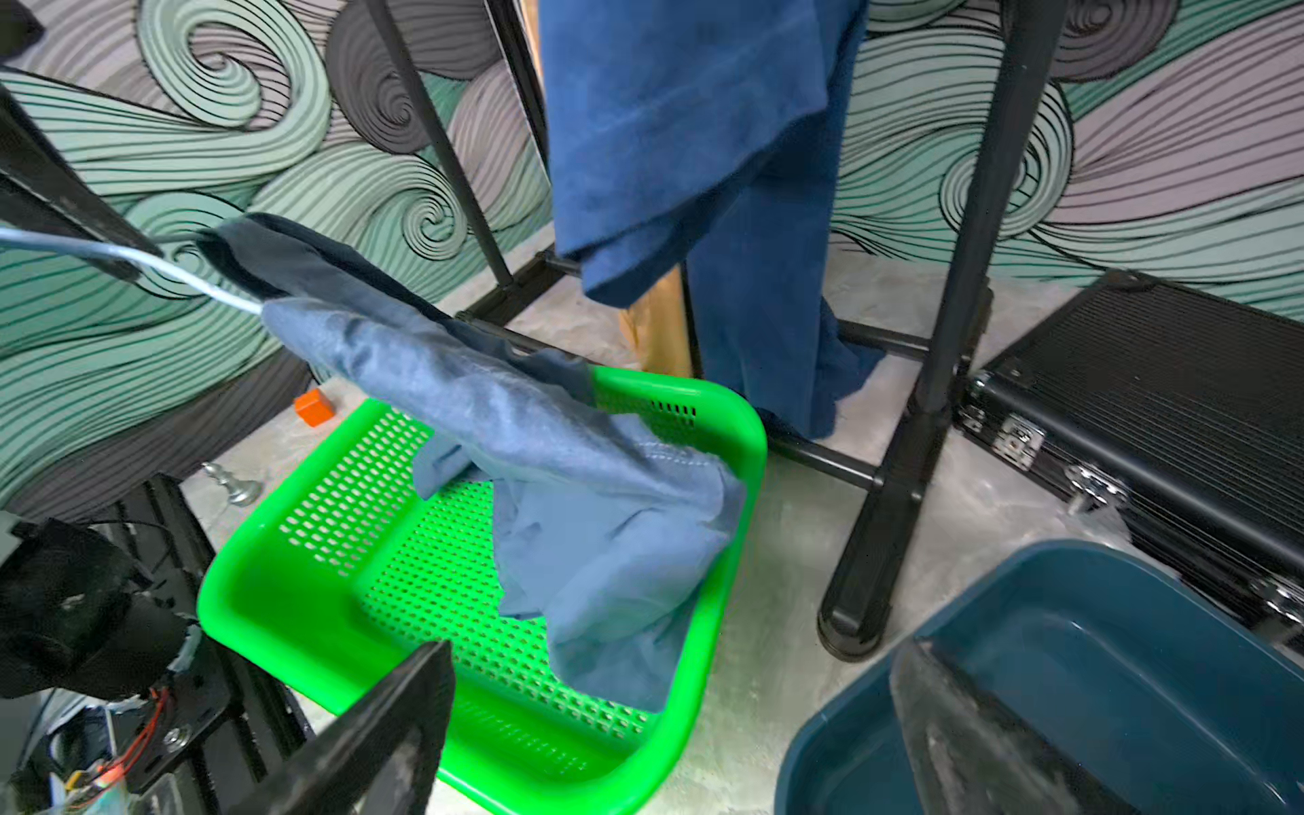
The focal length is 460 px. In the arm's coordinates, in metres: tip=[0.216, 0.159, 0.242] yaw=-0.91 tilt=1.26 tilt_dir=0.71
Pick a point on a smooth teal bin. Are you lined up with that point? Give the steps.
Smooth teal bin: pixel (1094, 636)
Spot straight below the gripper: below the image
Error right in the image: about 0.230 m
Error up in the image: about 0.078 m
Image right, in the arm's axes = (cos(yaw), sin(yaw)) = (cos(-0.91), sin(-0.91)) = (0.614, -0.790)
Image up, in the arm's axes = (-sin(yaw), cos(yaw)) = (0.790, 0.614)
Move = error right * image right + error up * image up = 0.230 * (0.614, -0.790) + 0.078 * (0.790, 0.614) = (0.203, -0.134) m
New position = tip + move = (0.216, 0.159) + (0.203, -0.134) = (0.419, 0.025) m
Distance to move = sqrt(0.203^2 + (-0.134)^2) = 0.243 m
Lined up (within 0.02 m)? 0.243 >= 0.02, so no
